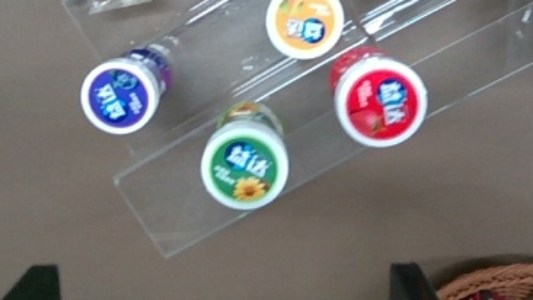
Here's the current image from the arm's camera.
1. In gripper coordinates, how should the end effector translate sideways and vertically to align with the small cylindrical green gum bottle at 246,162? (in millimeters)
Left: 3 millimeters, down: 26 millimeters
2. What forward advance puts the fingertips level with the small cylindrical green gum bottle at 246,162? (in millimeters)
196 millimeters
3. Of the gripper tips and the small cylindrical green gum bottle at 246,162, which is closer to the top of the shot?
The small cylindrical green gum bottle at 246,162
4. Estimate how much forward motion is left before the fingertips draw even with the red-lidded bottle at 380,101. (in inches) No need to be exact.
8 inches
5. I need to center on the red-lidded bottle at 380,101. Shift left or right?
Right
